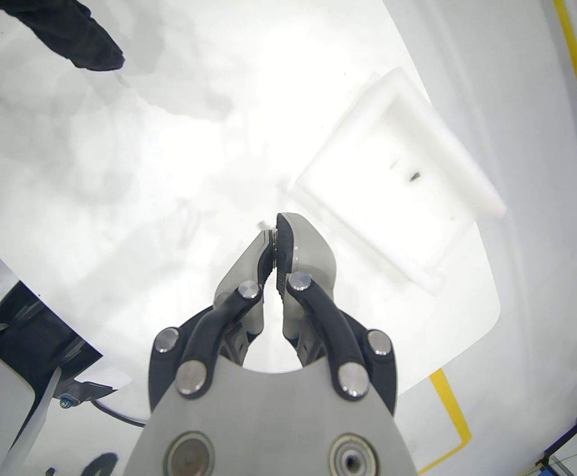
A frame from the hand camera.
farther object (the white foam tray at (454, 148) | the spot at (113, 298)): the spot at (113, 298)
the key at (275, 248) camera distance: 11.4 cm
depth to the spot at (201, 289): 30.2 cm
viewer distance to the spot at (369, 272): 33.0 cm
